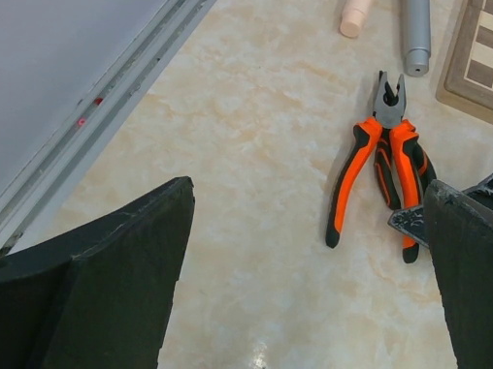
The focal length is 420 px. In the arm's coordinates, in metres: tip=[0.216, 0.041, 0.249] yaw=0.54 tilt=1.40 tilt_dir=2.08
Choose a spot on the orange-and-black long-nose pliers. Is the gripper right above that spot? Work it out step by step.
Orange-and-black long-nose pliers: pixel (384, 132)
Going straight down, the gripper lands at: (259, 298)
Gap right in the picture ≈ 0.113 m
Gap up in the picture ≈ 0.155 m
Picture right, in the arm's axes = (cos(yaw), sin(yaw)) = (cos(0.54), sin(0.54)) = (0.858, 0.514)
Picture up, in the arm's axes = (-sin(yaw), cos(yaw)) = (-0.514, 0.858)
Move = gap right * picture right + gap up * picture up = 0.113 * (0.858, 0.514) + 0.155 * (-0.514, 0.858) = (0.017, 0.191) m
New position = tip + move = (0.216, 0.041) + (0.017, 0.191) = (0.233, 0.232) m
Distance to move = sqrt(0.017^2 + 0.191^2) = 0.192 m
Lined up (within 0.02 m)? 0.192 >= 0.02, so no
